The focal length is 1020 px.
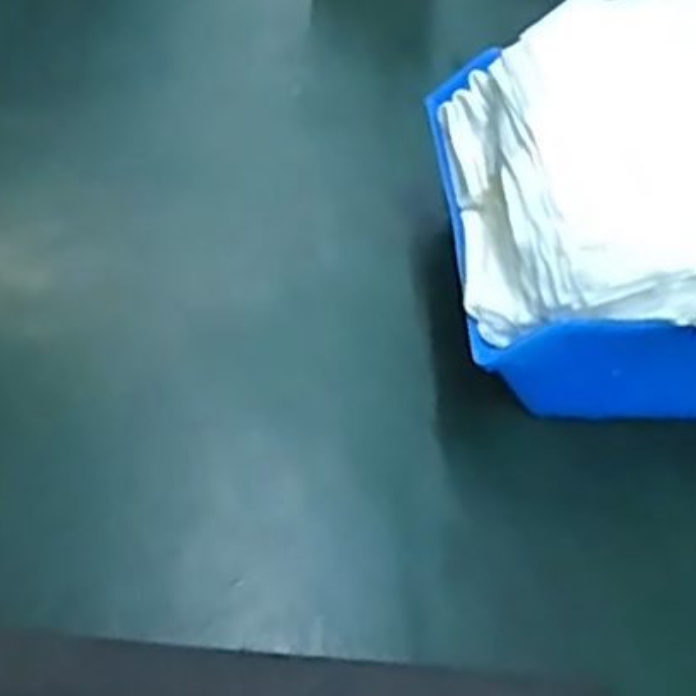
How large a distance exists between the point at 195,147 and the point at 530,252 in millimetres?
171

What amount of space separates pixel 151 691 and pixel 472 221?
0.582 ft

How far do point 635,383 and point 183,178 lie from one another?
193 mm

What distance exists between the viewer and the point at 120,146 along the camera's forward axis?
409mm

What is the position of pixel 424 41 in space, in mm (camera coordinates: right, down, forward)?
(37, -146, 480)

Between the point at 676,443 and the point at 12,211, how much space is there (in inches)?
10.09

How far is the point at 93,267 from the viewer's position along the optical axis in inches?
14.99

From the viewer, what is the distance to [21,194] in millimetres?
389

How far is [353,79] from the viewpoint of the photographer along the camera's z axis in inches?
17.94

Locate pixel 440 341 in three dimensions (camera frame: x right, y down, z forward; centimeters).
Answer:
(3.3, -0.3, 37.5)

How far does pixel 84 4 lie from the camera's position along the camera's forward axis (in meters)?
0.440

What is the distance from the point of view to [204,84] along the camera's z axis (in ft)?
1.414

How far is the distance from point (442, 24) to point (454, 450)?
0.236 m

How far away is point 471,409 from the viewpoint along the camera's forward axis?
361mm

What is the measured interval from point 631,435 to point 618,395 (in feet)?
0.070

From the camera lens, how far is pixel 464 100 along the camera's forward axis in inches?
14.14

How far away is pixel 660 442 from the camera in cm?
36.1

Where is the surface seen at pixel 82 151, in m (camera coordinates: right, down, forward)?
(-0.107, -0.080, 0.403)
